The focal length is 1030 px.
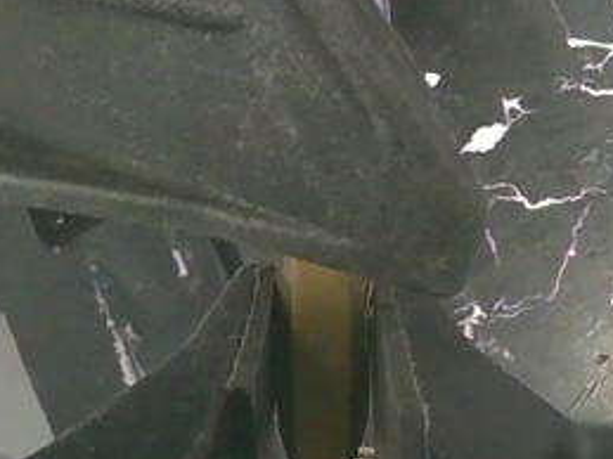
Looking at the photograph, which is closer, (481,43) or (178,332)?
(481,43)

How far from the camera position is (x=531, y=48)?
0.156 metres

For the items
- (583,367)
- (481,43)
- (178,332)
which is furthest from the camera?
(178,332)

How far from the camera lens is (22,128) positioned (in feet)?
0.368

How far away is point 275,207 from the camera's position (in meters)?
0.108

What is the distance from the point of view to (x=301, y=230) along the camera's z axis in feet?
0.354

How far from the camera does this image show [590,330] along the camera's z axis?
35.4cm

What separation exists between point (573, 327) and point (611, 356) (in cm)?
1.6

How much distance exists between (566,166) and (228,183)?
0.883 ft

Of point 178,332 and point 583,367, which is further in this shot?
point 178,332

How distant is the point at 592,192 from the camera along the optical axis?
0.353 meters

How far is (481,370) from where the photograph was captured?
0.329 feet

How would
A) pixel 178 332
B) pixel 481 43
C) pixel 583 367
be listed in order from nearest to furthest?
1. pixel 481 43
2. pixel 583 367
3. pixel 178 332

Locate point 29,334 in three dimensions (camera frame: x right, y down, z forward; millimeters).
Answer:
(-128, 48, 487)

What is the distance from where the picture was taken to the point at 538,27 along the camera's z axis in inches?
6.07

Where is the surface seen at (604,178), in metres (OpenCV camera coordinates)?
(0.103, -0.018, 0.350)

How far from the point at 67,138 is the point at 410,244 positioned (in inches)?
1.52

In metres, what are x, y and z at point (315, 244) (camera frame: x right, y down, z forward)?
(0.001, 0.001, 0.109)

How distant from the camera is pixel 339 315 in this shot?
0.124 m

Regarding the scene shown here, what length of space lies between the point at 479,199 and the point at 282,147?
0.021 metres

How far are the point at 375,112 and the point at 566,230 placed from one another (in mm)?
272
